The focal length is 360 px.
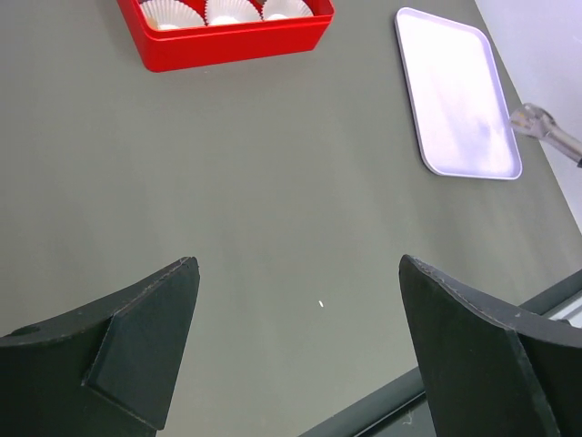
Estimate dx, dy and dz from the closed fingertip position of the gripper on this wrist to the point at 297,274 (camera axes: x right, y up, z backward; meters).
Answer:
(0.002, -0.046, -0.267)

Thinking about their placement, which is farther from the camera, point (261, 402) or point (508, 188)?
point (508, 188)

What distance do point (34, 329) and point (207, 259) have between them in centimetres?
30.9

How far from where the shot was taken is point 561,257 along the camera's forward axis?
616mm

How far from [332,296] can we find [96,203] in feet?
0.91

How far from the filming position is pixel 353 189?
478mm

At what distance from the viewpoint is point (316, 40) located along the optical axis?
1.626 ft

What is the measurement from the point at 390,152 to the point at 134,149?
0.34 m

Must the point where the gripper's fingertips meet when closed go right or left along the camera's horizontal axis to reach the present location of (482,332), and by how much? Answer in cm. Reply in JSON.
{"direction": "right", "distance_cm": 4.2}

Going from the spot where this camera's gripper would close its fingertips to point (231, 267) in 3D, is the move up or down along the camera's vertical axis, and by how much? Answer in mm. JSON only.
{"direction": "down", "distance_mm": 33}

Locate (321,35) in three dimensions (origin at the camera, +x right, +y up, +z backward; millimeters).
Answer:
(36, 254, -491)

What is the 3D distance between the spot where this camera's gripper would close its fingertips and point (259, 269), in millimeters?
258

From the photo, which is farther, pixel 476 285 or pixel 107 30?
pixel 476 285

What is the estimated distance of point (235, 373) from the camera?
0.36 metres

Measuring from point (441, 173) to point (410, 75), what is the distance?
0.17 m

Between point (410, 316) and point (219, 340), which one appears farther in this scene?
point (219, 340)

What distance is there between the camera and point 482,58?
0.67m

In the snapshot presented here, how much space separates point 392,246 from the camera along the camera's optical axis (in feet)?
1.57

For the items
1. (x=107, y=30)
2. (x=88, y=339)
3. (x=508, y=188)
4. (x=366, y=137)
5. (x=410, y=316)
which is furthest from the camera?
(x=508, y=188)

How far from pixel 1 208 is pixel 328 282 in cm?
33.9

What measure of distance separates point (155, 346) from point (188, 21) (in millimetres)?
434

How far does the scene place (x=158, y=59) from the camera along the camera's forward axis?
0.39 metres

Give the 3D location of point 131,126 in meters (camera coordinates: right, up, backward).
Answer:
(-0.180, 0.102, -0.386)

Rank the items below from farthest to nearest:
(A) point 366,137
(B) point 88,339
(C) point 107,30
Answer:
(A) point 366,137 > (C) point 107,30 > (B) point 88,339

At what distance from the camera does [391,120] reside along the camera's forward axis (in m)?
0.54

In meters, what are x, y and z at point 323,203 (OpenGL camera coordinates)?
(0.035, 0.020, -0.454)

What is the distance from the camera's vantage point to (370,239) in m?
0.47
